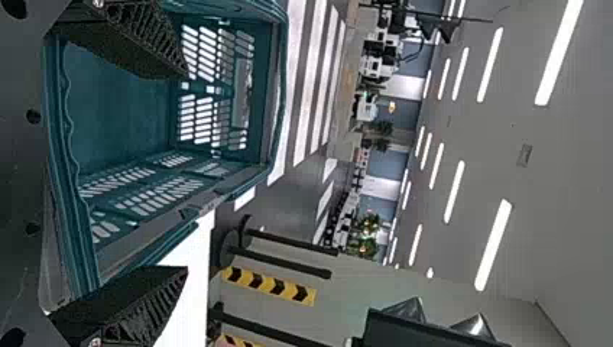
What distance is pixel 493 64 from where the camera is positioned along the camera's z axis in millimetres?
5336

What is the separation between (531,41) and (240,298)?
466.3cm

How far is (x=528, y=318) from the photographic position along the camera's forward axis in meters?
2.541

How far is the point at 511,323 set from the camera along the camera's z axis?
2461 mm

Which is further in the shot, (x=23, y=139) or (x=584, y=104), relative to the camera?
(x=584, y=104)

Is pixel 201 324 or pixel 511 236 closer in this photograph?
pixel 201 324

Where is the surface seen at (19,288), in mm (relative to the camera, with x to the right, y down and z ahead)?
(-104, 42, 113)

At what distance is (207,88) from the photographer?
17.17 inches

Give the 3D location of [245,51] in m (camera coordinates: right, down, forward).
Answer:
(-0.082, -0.162, 0.418)

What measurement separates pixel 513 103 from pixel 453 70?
5008 millimetres

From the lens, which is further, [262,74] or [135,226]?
[262,74]

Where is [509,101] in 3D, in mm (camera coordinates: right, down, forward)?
(2839, -984, 4350)

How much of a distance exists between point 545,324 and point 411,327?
1678 millimetres

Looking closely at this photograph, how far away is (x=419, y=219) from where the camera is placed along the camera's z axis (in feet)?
28.885

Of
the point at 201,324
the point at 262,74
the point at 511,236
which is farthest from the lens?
the point at 511,236

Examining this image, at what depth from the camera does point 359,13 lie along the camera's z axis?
232.27 inches

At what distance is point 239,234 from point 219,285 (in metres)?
0.453

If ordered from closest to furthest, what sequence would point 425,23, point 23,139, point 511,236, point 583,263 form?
point 23,139
point 583,263
point 511,236
point 425,23

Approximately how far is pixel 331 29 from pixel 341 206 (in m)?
7.421

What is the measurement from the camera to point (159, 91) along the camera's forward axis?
1.372 feet

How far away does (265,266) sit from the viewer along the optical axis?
8.796 feet

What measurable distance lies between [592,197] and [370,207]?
38.776 feet

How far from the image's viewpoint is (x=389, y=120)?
13.370 meters
